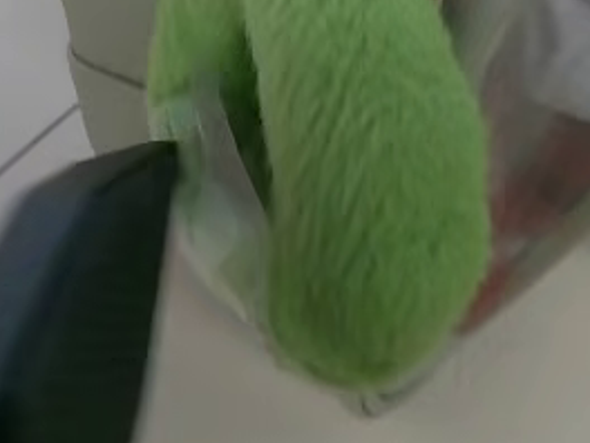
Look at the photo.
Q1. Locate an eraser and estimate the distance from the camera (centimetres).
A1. eraser not found

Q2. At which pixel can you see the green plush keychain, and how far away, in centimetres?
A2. [331, 108], 8.4cm

